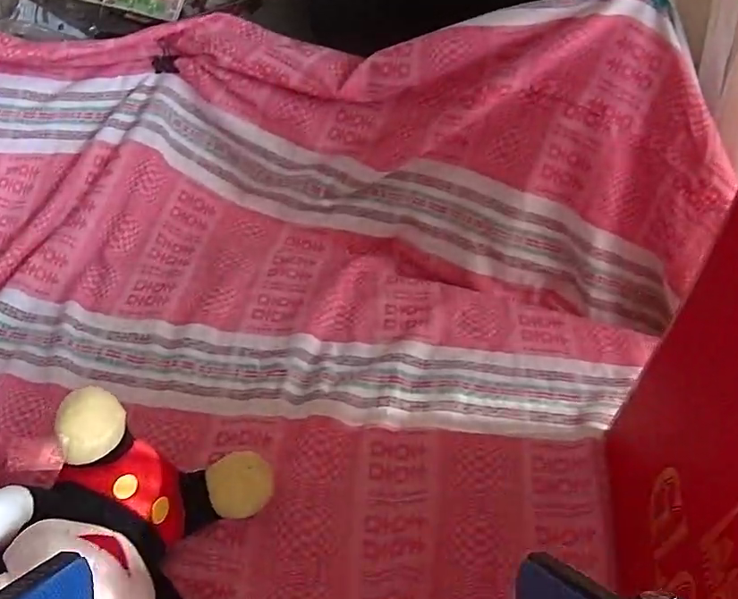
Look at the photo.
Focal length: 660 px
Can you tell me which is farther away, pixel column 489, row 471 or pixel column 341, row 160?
Pixel column 341, row 160
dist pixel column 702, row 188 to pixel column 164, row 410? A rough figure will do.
434 millimeters
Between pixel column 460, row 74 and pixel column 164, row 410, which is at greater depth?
Pixel column 460, row 74
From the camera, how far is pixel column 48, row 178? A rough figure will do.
573 millimeters
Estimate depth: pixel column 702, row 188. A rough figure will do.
470 millimeters
